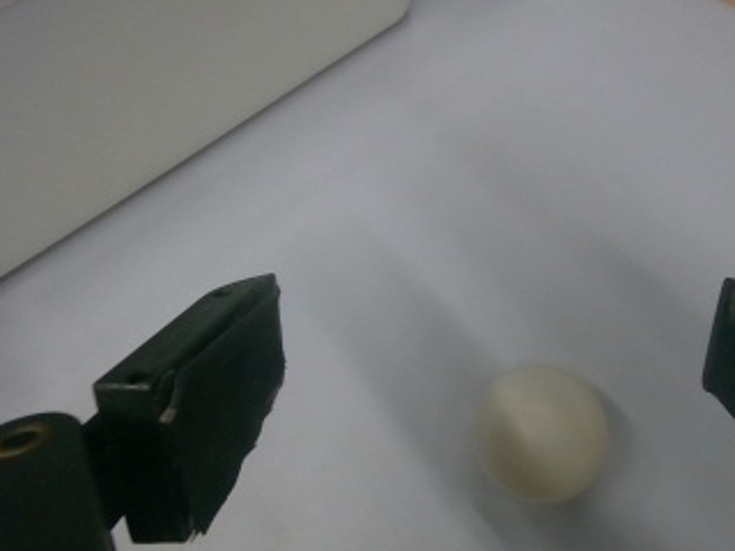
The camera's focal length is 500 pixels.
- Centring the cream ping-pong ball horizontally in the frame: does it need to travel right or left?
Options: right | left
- left
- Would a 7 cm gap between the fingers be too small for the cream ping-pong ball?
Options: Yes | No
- No
